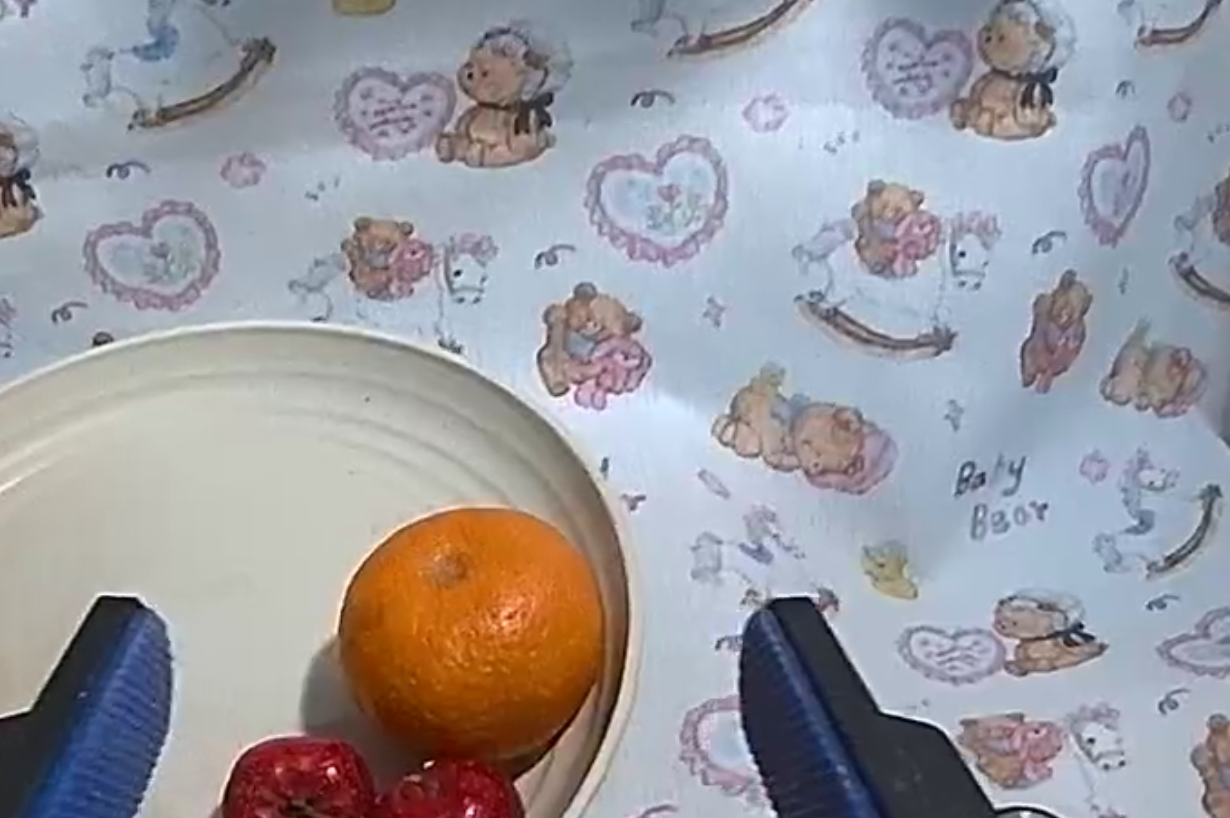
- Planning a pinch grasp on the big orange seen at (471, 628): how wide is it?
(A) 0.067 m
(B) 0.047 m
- B
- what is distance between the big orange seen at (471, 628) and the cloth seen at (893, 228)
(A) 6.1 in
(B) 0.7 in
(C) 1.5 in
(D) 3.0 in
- A
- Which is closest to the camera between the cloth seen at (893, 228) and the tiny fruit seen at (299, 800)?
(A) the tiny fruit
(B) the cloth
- A
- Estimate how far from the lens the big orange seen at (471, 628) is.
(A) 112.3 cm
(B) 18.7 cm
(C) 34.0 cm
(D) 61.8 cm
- B
